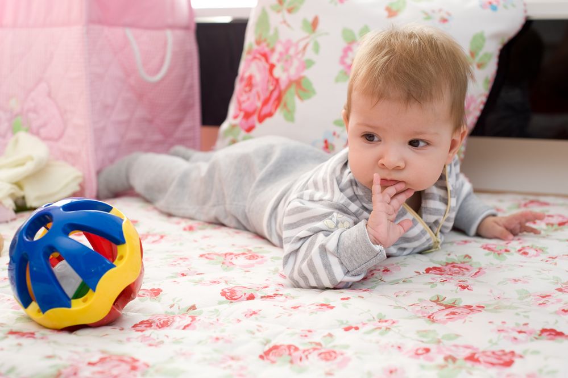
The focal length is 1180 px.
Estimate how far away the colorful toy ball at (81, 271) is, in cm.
94.8
